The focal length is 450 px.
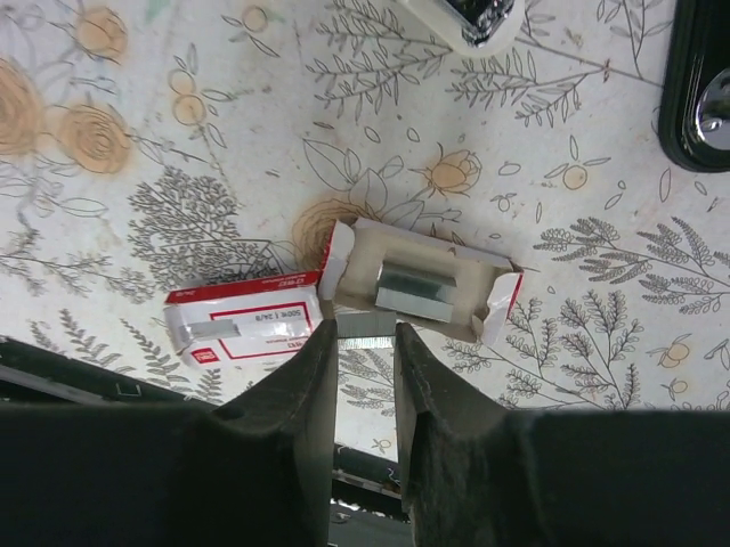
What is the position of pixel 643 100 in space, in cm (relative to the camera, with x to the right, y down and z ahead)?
(9.9, -6.4, 16.0)

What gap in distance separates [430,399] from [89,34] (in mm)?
179

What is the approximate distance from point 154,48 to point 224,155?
44 mm

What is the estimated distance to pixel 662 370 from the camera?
0.207 metres

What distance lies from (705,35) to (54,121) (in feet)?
0.778

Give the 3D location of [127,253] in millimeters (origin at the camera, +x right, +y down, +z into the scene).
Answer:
(-108, -11, 199)

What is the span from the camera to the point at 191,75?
0.545 feet

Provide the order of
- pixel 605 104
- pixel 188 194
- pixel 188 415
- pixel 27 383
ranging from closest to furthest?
1. pixel 188 415
2. pixel 605 104
3. pixel 188 194
4. pixel 27 383

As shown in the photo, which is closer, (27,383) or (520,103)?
(520,103)

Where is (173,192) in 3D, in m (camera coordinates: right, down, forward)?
(-0.081, -0.036, 0.185)

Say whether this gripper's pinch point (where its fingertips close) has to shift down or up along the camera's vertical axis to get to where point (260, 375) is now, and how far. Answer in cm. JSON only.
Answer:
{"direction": "down", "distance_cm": 3.0}

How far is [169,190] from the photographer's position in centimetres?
18.5

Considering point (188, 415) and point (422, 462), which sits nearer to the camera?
point (188, 415)

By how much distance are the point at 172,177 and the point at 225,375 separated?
3.92 inches

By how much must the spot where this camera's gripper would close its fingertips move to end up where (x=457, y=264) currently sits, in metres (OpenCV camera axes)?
(0.038, -0.024, 0.040)

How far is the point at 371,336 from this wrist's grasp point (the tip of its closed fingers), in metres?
0.002

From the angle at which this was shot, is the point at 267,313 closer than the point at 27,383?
Yes

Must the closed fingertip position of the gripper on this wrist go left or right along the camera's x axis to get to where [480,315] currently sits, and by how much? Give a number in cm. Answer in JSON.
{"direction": "right", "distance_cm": 5.0}

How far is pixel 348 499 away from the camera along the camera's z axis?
259 millimetres

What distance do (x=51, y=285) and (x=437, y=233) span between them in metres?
0.181

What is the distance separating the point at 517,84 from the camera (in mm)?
160

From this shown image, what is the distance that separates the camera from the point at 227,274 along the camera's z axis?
0.200 metres

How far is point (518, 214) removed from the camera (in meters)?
0.180

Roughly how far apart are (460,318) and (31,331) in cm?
21.0

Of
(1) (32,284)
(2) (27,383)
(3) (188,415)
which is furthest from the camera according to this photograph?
(2) (27,383)

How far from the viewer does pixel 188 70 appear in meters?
0.165

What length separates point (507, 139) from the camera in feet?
0.553
